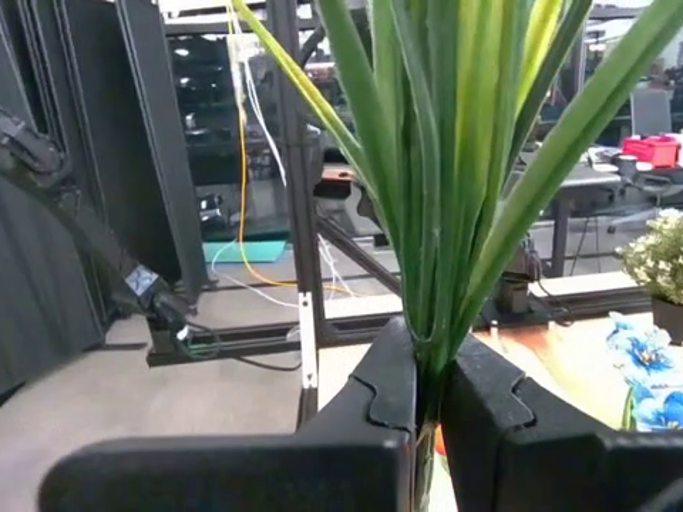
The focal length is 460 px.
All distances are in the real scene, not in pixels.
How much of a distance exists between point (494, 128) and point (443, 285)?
29mm

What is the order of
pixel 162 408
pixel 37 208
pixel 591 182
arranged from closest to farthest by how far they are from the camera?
pixel 591 182 < pixel 162 408 < pixel 37 208

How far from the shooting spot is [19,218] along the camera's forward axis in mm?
2156

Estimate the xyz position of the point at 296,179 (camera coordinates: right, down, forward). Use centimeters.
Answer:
(-6.5, -11.4, 69.7)

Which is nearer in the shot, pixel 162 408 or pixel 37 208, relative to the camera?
pixel 162 408

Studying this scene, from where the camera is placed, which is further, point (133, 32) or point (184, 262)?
point (184, 262)

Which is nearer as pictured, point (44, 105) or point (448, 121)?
point (448, 121)

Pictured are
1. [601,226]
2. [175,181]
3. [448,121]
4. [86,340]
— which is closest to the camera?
[448,121]

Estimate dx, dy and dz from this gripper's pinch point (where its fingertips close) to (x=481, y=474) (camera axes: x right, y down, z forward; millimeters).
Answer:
(-1, 14, -42)

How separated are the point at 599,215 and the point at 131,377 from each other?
11.690ft

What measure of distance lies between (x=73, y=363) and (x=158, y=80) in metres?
1.553

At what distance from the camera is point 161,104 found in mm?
2639

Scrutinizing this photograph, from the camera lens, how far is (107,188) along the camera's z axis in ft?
8.474

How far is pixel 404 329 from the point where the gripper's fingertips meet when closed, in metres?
0.014

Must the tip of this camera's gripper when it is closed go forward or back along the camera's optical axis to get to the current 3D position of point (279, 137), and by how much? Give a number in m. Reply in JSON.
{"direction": "forward", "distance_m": 0.570}

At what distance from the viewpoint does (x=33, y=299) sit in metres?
2.237

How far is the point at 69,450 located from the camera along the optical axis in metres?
1.818

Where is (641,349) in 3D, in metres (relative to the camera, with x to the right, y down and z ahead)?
(0.144, 0.045, 0.206)

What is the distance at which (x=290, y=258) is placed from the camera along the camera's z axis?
11.678 feet

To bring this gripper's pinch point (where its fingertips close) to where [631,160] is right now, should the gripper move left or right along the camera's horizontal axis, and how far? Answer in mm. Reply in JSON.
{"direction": "right", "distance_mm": 1437}

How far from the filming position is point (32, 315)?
2.236m

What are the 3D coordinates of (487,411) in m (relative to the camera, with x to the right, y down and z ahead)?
(0.020, 0.022, 0.062)

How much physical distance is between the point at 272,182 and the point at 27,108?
178.3cm

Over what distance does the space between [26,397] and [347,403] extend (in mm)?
2624

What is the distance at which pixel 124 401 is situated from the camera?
2.088m

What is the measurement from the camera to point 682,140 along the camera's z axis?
7.257 ft

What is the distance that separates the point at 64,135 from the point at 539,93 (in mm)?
2737
